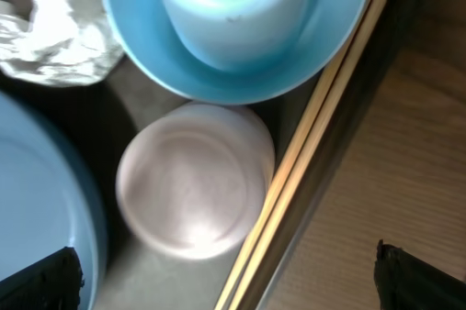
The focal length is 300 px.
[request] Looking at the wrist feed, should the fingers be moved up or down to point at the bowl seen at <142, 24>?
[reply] Up
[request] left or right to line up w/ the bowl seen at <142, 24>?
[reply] Left
